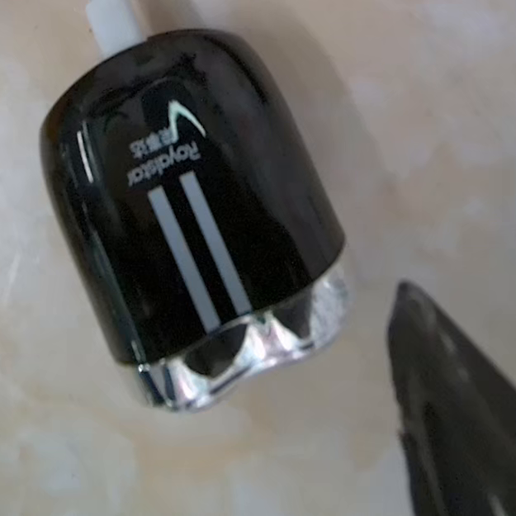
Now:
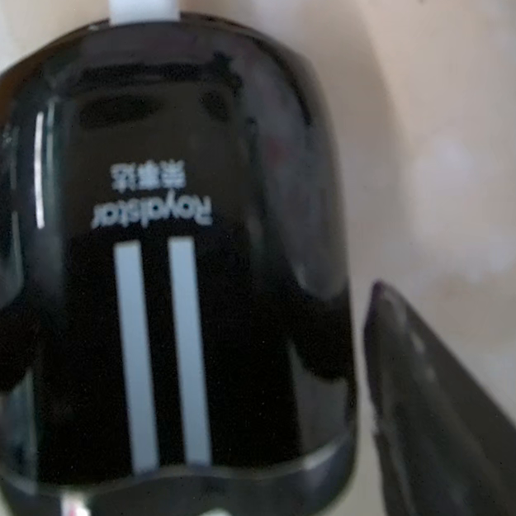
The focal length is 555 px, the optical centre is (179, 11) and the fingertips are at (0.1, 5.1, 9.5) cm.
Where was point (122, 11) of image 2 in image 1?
[108, 48]
